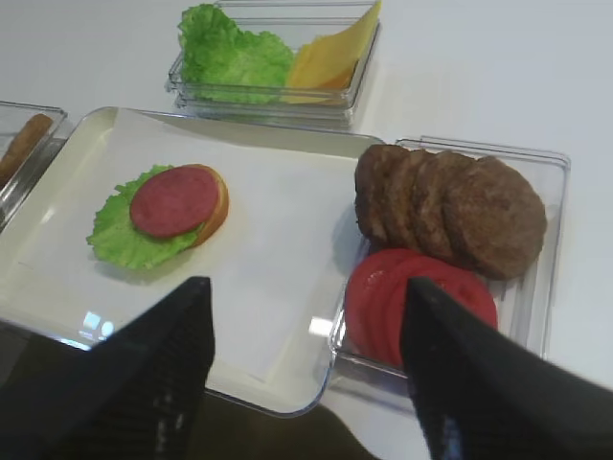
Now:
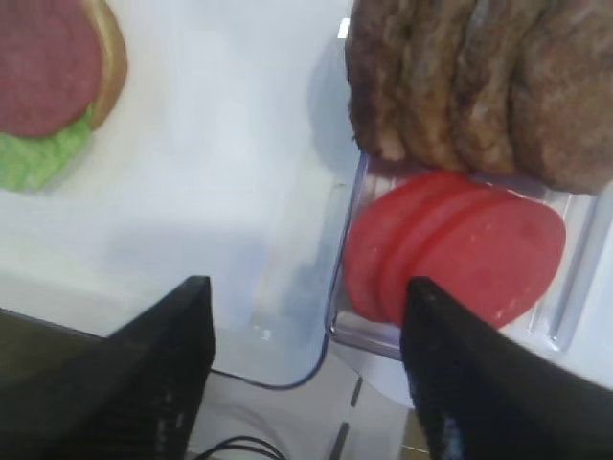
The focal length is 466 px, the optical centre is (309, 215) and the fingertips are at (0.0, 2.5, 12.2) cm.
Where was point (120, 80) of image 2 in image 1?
[222, 218]
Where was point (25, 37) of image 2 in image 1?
[178, 188]
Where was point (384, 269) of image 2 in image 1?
[372, 303]
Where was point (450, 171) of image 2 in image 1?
[414, 252]
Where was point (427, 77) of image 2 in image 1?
[396, 191]
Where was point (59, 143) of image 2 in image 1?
[174, 244]
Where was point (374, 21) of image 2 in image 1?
[369, 162]
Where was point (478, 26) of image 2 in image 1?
[422, 173]
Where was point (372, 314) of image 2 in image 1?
[362, 339]
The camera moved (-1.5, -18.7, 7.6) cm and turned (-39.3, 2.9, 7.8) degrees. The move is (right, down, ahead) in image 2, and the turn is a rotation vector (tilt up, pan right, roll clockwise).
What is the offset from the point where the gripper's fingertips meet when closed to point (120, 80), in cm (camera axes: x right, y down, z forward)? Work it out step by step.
In image 1: (222, 218)
Lens distortion: small
Without the rotation = (222, 218) rotated by (39.3, -2.9, -7.8) degrees = (144, -143)
Disparity in y = -143 − 80 = -223 px
Pixels from centre = -143 − 215 = -358 px
Depth = (focal length × move down − pixels from centre × move ahead) / disparity = (466 × (-18.7) − (-358) × 7.6) / (-223) = (-8714.2 − (-2720.8)) / (-223) = -5993.4 / (-223) = 26.9 cm
Right of the camera = (x − centre x) × depth / focal length = (120 − 309) × 26.9 / 466 = -10.9 cm
Down from the camera = (y − centre y) × depth / focal length = (80 − 215) × 26.9 / 466 = -7.8 cm
Offset = (right, down, depth) − fingertips = (-10.9, -7.8, 26.9) − (0.0, 2.5, 12.2) = (-10.9, -10.3, 14.7) cm
Between the fingers? no
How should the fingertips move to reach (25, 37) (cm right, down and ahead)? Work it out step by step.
In image 1: (178, 188)
Lens distortion: small
Without the rotation = (178, 188) rotated by (39.3, -2.9, -7.8) degrees = (71, -185)
Disparity in y = -185 − 37 = -222 px
Pixels from centre = -185 − 215 = -400 px
Depth = (focal length × move down − pixels from centre × move ahead) / disparity = (466 × (-18.7) − (-400) × 7.6) / (-222) = (-8714.2 − (-3040)) / (-222) = -5674.2 / (-222) = 25.6 cm
Right of the camera ≈ -15.5 cm
Down from the camera ≈ -9.6 cm
Offset = (right, down, depth) − fingertips = (-15.5, -9.6, 25.6) − (0.0, 2.5, 12.2) = (-15.5, -12.1, 13.4) cm
Between the fingers? no
